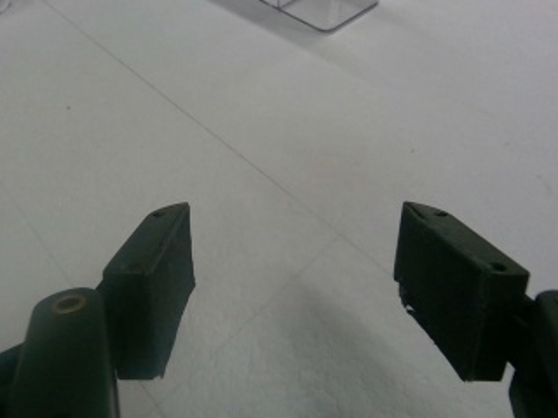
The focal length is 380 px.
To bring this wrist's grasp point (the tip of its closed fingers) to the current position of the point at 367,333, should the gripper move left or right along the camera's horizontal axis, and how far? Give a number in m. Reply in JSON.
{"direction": "right", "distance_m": 0.028}

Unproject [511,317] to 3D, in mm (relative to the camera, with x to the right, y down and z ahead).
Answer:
(42, 20, 71)

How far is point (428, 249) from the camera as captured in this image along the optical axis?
8.7cm

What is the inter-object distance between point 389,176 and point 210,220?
8.4 cm

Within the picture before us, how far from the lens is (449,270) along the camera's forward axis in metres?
0.080

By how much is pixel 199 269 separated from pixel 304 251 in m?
0.043

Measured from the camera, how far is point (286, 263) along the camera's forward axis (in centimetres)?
15.2

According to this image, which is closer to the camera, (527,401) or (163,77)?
(527,401)

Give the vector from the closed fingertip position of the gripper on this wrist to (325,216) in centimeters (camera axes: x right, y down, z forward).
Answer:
(1.6, -0.3, 5.2)

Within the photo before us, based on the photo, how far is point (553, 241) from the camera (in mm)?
160

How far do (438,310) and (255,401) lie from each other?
7.1 centimetres

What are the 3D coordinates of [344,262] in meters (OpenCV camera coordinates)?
(0.026, 0.021, 0.153)

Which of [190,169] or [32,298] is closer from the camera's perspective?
[32,298]

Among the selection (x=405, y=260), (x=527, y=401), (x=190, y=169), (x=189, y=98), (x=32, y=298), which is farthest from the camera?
(x=189, y=98)

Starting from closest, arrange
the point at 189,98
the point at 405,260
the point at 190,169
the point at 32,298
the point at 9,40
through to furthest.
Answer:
1. the point at 405,260
2. the point at 32,298
3. the point at 190,169
4. the point at 189,98
5. the point at 9,40

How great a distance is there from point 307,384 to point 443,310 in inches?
2.51

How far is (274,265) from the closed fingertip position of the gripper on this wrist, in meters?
0.043

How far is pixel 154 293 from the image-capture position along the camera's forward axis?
0.071m

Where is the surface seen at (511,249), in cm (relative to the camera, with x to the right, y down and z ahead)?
(9.4, 1.7, 15.7)

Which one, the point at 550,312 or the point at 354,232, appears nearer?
the point at 550,312

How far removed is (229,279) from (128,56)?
165 mm

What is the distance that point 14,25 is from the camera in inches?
9.86

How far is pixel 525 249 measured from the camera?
6.18 inches

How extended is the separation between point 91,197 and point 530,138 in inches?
8.41

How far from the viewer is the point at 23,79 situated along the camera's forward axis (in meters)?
0.218

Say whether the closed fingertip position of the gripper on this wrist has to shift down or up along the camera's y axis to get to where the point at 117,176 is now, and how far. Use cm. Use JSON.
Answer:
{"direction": "up", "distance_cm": 2.2}

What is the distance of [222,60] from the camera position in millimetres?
228
